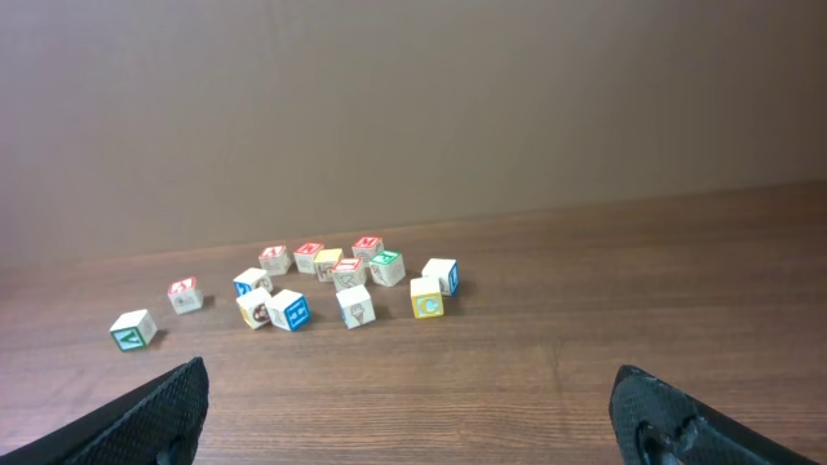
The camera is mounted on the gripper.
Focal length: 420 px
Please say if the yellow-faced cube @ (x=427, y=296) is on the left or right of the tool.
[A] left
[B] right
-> [B]
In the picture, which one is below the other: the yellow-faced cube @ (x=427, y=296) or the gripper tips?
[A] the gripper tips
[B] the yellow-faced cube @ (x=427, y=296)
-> [A]
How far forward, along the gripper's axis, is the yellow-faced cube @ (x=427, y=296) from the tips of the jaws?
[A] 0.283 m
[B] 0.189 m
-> [A]
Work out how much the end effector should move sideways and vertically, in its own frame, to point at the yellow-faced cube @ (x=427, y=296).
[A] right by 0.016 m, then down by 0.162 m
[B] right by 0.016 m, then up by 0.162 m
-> [A]
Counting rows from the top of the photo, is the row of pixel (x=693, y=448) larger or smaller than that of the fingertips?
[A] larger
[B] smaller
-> [A]
